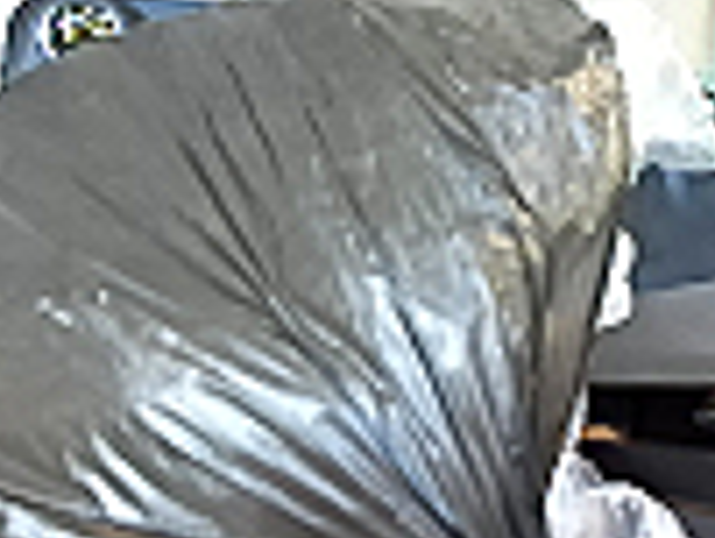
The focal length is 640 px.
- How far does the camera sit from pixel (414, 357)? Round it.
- about 12 cm
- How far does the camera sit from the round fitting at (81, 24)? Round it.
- about 49 cm
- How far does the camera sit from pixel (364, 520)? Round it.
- about 12 cm
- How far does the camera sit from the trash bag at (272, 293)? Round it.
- about 13 cm
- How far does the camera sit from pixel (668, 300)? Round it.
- about 22 cm
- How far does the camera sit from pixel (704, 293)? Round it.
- about 20 cm
